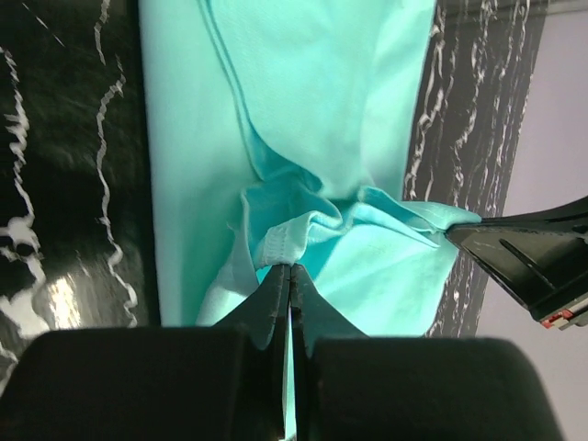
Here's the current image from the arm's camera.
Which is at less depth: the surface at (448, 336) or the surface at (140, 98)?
surface at (140, 98)
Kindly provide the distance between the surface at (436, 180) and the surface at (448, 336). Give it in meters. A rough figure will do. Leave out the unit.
0.31
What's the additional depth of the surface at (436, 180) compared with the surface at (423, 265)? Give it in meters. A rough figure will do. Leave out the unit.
0.13
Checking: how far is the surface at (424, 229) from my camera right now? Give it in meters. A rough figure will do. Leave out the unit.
0.25
